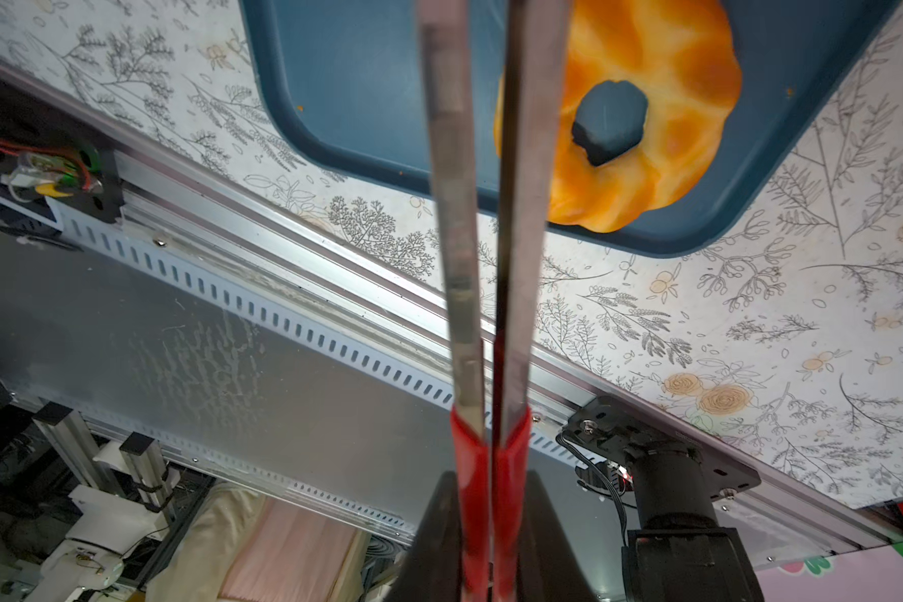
> Could you tell me how far to the left or right the dark blue tray at pixel (333, 52) is from the fingers, in inches?
3 left
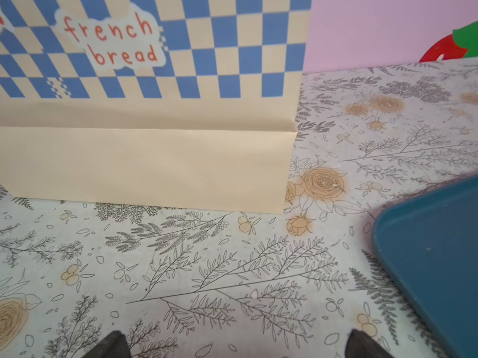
> Could you tell me how far to the left or right the paper bag at pixel (130, 99) is from the fingers, in inches?
3 left
